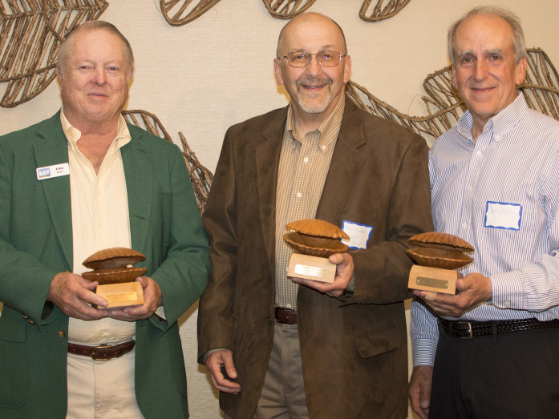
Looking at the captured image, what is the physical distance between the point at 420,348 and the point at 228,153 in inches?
50.2

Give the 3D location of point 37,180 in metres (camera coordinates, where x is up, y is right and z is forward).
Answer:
(0.12, -0.98, 2.27)

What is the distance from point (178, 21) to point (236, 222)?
1454 millimetres

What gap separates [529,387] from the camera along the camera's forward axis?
209 cm

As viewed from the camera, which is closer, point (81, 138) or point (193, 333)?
point (81, 138)

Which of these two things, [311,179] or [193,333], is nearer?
[311,179]

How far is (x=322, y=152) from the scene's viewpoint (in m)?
2.39

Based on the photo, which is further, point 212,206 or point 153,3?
point 153,3

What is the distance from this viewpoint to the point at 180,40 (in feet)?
11.0

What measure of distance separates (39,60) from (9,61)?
17 cm

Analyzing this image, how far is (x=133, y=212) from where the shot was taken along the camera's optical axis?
231 centimetres

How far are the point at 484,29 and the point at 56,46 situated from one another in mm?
2355

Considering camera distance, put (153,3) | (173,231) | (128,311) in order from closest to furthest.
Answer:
(128,311) → (173,231) → (153,3)

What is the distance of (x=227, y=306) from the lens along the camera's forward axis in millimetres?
2392

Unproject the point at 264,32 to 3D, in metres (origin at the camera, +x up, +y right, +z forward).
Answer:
(1.06, -0.09, 3.36)

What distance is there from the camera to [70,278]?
2.03 metres

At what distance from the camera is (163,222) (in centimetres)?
243

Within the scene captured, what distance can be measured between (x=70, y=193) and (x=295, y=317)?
104 cm

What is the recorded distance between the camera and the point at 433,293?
2.03 meters

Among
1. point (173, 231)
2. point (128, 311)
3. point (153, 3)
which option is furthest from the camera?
point (153, 3)

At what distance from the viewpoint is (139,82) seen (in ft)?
11.0

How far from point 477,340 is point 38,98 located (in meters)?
2.76

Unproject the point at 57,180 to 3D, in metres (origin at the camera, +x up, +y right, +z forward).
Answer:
(0.12, -0.89, 2.26)
